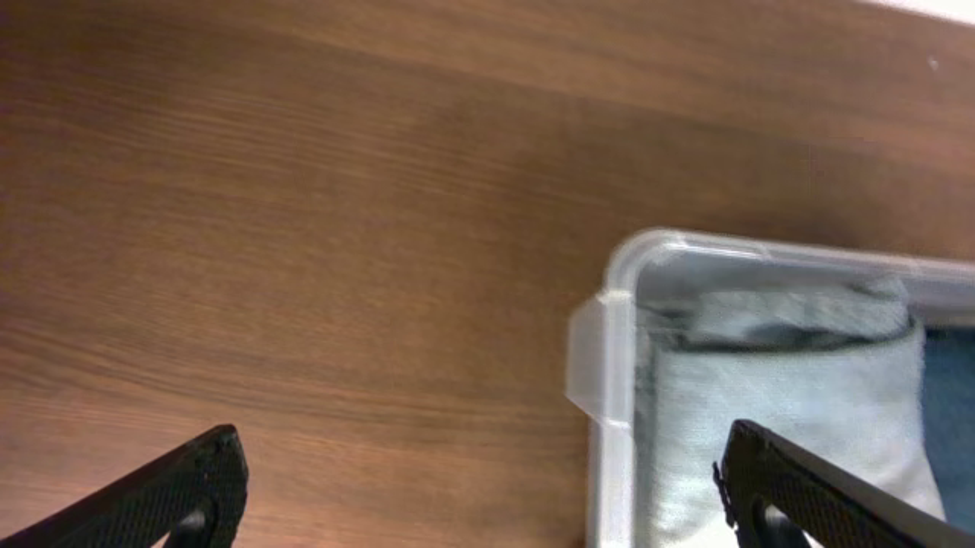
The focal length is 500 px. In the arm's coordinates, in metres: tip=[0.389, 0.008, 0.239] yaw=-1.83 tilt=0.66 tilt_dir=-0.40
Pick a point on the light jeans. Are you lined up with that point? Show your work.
Light jeans: pixel (792, 382)
Going straight down, the gripper lands at: (446, 395)
Error right in the image ≈ 0.155 m
Error up in the image ≈ 0.011 m
Image right, in the arm's axes = (cos(yaw), sin(yaw)) = (cos(-1.83), sin(-1.83)) = (-0.256, -0.967)
Image up, in the arm's axes = (-sin(yaw), cos(yaw)) = (0.967, -0.256)
Move = error right · image right + error up · image up = 0.155 · (-0.256, -0.967) + 0.011 · (0.967, -0.256) = (-0.029, -0.153) m
New position = tip + move = (0.389, 0.008) + (-0.029, -0.153) = (0.360, -0.145) m
Length of the move = √((-0.029)² + (-0.153)²) = 0.156 m
Lined up (within 0.02 m)? 0.156 ≥ 0.02, so no
